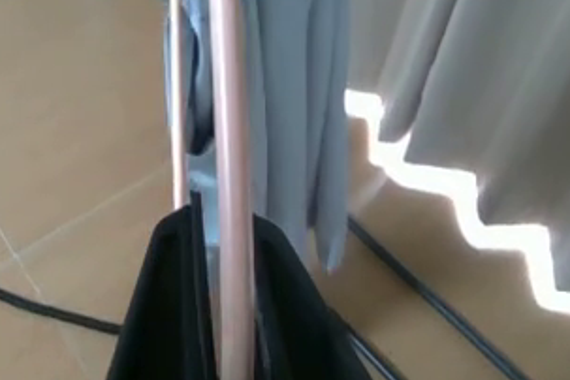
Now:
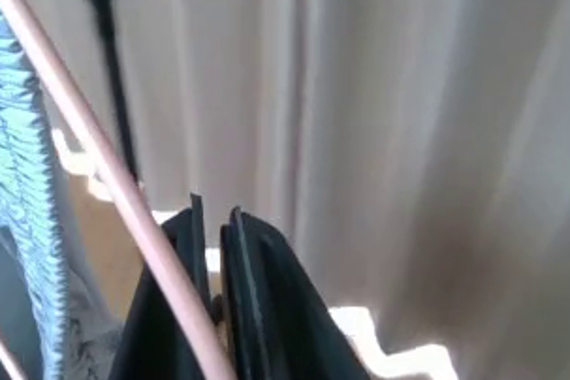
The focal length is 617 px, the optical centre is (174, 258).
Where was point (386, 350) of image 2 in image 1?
[485, 220]
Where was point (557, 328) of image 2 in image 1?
out of view
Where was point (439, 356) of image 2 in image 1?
[540, 237]
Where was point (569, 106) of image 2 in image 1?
out of view
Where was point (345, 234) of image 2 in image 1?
[484, 82]
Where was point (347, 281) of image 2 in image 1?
[468, 137]
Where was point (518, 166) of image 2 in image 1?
out of view
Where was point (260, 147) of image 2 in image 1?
out of view
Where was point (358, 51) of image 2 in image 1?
out of view
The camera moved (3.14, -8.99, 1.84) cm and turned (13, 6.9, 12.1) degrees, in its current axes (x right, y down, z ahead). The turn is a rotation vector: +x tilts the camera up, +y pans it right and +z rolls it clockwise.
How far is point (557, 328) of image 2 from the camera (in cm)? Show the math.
Match in image 1: out of view, so can't triangulate
Depth by eye ~ 87.9 cm
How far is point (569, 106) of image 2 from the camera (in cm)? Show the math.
Match in image 1: out of view, so can't triangulate
Depth by eye ~ 65.7 cm
